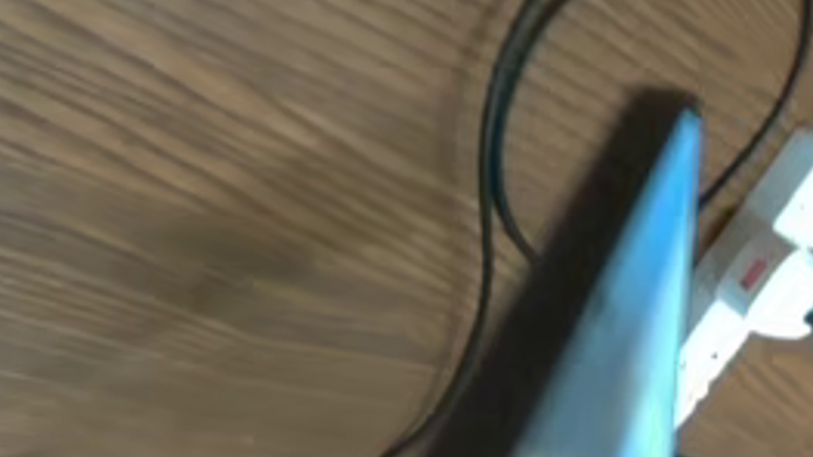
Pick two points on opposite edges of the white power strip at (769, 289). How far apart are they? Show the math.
Physical span ≈ 6.2 cm
Endpoints: (713, 247), (807, 317)
Span in pixels = √((807 - 713)² + (317 - 247)²) = 117 px
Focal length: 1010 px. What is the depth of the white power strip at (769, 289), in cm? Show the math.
Distance from the camera = focal length × physical span / span in pixels = 1010 × 6.2 / 117 = 53.5 cm
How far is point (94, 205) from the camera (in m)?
0.333
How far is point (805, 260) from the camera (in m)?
0.527
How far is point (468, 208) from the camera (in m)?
0.435
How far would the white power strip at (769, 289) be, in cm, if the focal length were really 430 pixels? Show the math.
Distance from the camera = focal length × physical span / span in pixels = 430 × 6.2 / 117 = 22.8 cm
